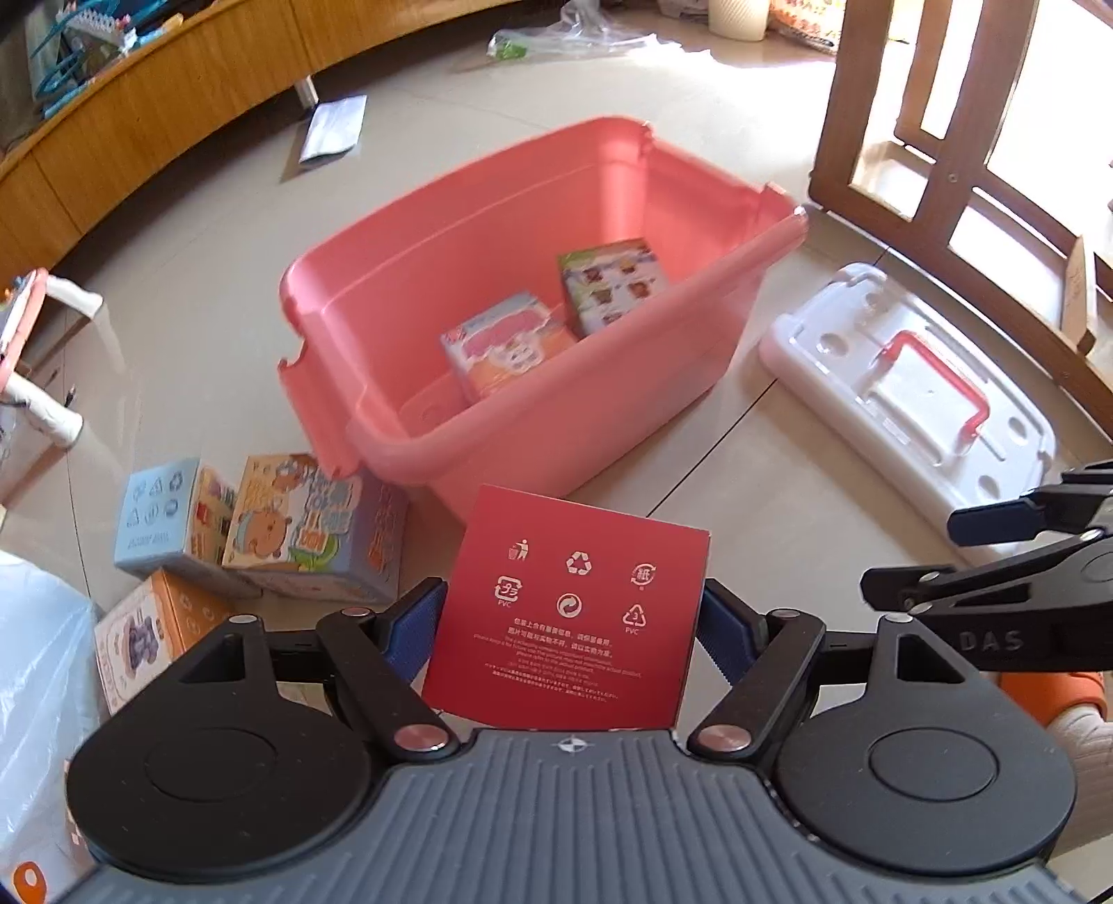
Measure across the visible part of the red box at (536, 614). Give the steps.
Real size ~ 6.4 cm
Edges: (448, 596), (690, 647)
Size in the image = sqrt((690 - 448)**2 + (647 - 596)**2) = 247 px
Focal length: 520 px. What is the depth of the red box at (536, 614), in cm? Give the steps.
Depth = focal length * real size / size in the image = 520 * 6.4 / 247 = 13.5 cm
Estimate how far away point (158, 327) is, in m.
0.50
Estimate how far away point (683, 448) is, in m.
0.36
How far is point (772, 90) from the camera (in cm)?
68.7
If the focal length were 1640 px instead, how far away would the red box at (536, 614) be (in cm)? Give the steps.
Depth = focal length * real size / size in the image = 1640 * 6.4 / 247 = 42.5 cm
